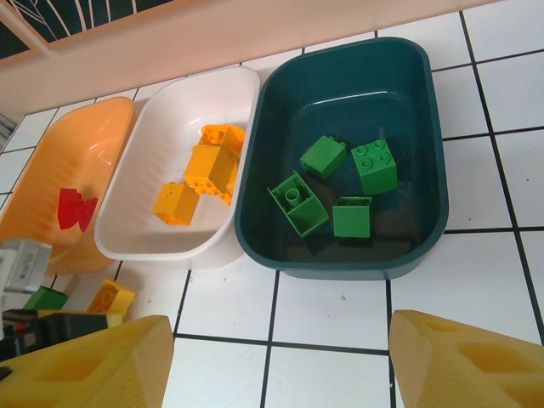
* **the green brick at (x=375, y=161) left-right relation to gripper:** Right.
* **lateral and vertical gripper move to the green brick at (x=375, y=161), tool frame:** Right by 8.8 cm, down by 2.3 cm.
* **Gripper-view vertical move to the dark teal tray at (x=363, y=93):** Up.
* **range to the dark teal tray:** 38.1 cm.
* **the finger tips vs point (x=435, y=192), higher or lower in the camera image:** Lower.
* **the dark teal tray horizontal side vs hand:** Right.
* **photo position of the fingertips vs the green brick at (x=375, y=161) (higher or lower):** Lower.
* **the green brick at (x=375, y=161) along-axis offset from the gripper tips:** 21.3 cm.
